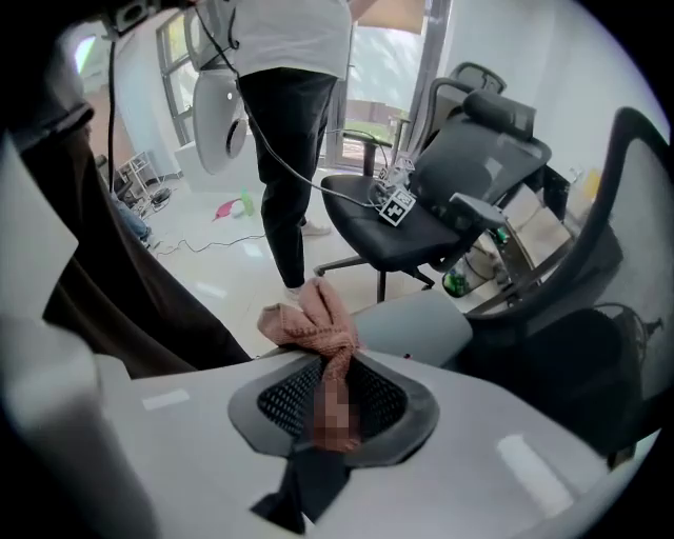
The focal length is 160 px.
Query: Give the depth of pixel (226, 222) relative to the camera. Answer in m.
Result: I'd estimate 1.107 meters.
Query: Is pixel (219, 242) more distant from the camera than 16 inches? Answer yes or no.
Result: Yes
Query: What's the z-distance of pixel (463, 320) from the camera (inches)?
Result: Roughly 5.3 inches.
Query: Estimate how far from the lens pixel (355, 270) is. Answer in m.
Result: 0.930 meters or so.
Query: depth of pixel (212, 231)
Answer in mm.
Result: Roughly 1052 millimeters.
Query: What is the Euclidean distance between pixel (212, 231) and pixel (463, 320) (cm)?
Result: The distance is about 150.5 centimeters.
